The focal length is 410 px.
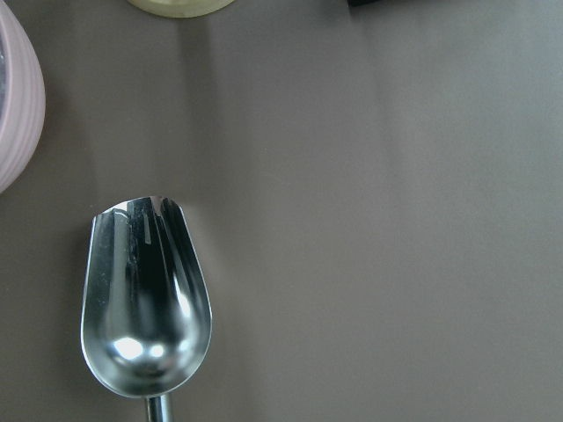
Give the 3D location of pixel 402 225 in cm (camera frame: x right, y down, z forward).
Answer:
(9.7, 1.3, 32.8)

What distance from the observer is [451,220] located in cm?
32.7

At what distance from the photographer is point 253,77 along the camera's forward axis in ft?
1.08

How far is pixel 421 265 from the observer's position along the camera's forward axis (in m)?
0.33

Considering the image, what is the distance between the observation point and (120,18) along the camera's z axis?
0.33m

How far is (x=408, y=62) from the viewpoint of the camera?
32.6 cm

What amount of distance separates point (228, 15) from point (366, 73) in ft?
0.40

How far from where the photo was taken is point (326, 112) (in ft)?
1.08

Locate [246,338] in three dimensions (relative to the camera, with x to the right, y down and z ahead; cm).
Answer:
(-2.9, 10.6, 33.3)

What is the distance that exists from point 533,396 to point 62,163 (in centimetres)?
42.8

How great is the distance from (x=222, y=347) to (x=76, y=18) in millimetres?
296

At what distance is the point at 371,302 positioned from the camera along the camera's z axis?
0.33 m

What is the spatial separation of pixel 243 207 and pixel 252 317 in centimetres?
9.1

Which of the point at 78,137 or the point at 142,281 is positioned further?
the point at 78,137

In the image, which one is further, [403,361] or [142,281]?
[403,361]

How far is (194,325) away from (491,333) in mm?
235

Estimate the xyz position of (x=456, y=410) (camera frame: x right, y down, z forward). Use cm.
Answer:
(14.1, 16.3, 32.9)

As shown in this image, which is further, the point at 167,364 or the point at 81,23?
the point at 81,23

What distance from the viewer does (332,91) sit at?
0.33m

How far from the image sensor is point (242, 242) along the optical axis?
33.2 centimetres

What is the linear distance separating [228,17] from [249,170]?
0.13 meters
